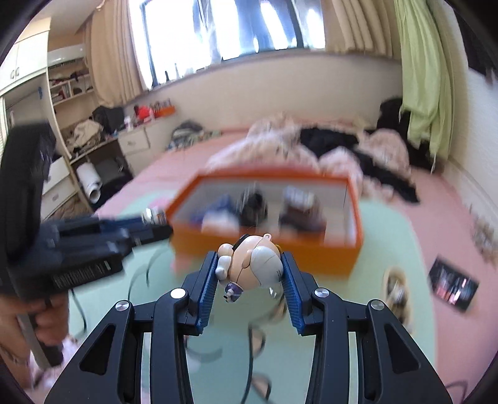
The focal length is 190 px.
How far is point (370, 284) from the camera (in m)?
0.174
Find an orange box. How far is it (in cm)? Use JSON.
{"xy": [332, 255], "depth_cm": 17.2}
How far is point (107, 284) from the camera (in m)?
0.232
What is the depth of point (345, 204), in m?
0.251
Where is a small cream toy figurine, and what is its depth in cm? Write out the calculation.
Location: (249, 264)
Endpoints: (217, 277), (280, 250)
Apparent size = sqrt((280 - 217)^2 + (277 - 250)^2) = 69 px
Real size: about 3.8 cm
Depth = focal length * real size / apparent size = 190 * 3.8 / 69 = 10.5 cm
